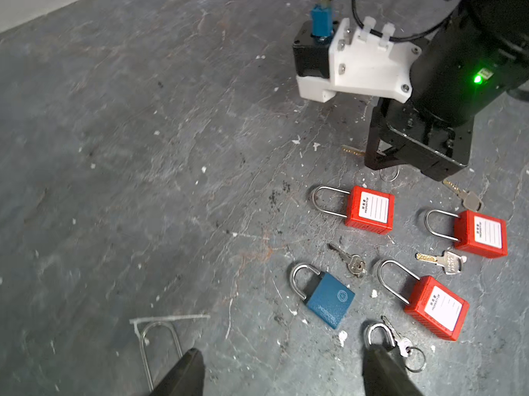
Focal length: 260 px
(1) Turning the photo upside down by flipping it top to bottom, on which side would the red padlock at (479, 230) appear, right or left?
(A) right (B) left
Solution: A
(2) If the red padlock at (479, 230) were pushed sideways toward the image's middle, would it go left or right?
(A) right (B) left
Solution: B
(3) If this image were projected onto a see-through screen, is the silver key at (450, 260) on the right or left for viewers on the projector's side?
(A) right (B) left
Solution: A
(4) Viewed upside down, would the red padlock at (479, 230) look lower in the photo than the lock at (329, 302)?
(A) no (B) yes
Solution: B
